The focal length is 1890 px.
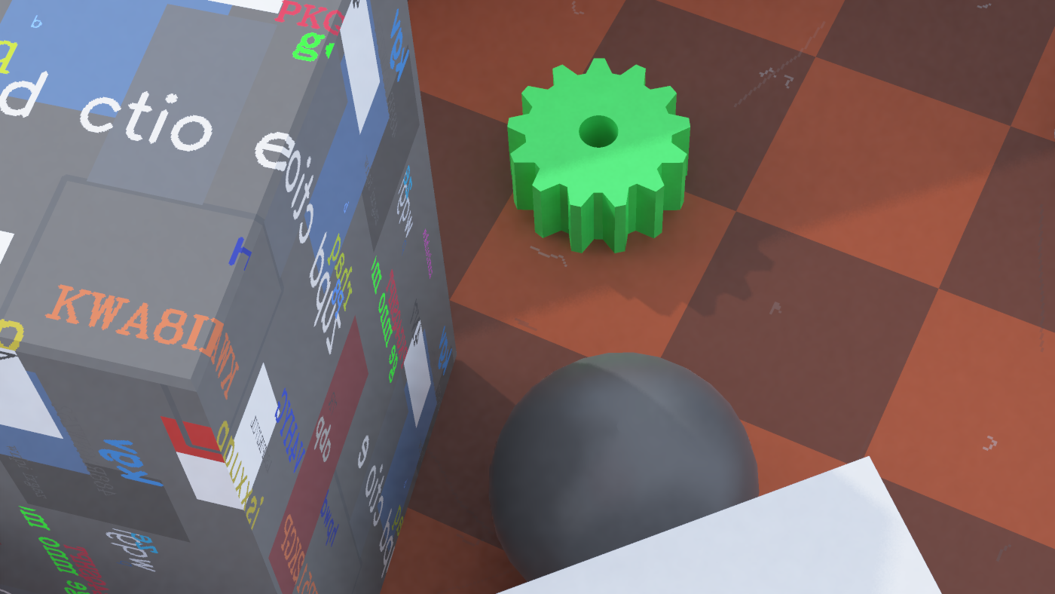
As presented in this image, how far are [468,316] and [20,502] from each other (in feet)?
0.346

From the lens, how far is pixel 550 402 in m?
0.270

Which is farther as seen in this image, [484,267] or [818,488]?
[484,267]

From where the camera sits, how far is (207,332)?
0.190m

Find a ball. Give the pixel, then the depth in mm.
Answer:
(613,460), 261 mm

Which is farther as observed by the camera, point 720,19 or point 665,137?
point 720,19

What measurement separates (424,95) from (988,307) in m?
0.106

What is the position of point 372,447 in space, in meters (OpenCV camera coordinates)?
(-0.022, 0.021, 0.268)

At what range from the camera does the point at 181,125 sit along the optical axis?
203 millimetres

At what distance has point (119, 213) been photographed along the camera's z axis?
197 millimetres

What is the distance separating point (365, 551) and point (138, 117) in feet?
0.310

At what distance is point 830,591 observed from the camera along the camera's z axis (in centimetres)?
23.0

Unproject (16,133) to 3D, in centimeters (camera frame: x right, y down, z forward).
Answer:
(-5.5, -1.8, 20.3)

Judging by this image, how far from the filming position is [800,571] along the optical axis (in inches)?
9.12

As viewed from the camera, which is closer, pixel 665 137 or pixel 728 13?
pixel 665 137

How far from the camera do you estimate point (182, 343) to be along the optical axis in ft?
0.620

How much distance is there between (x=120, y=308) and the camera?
0.191 metres

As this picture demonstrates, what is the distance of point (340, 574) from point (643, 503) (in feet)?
0.143
